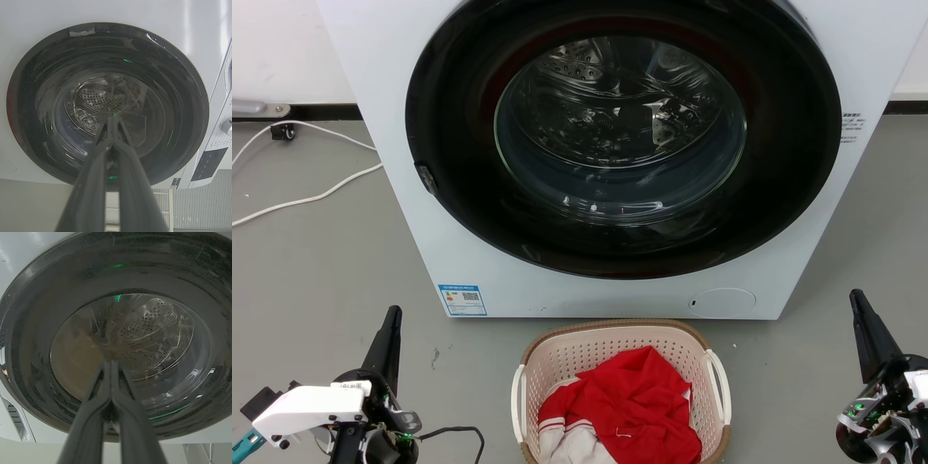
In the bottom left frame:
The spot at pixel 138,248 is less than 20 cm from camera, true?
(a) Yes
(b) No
b
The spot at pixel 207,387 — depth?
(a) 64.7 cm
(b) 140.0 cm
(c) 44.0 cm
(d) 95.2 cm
c
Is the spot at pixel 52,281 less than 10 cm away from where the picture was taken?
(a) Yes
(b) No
b
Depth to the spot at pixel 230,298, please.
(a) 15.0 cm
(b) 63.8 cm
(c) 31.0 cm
c
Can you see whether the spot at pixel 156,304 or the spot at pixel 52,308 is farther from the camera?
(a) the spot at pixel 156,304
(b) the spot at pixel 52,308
a
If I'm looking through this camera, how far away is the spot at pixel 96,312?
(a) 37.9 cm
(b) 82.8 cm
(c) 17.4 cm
a
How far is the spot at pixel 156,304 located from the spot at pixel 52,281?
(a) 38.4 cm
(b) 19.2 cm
b
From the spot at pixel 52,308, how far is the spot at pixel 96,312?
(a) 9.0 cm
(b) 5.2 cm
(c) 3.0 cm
a
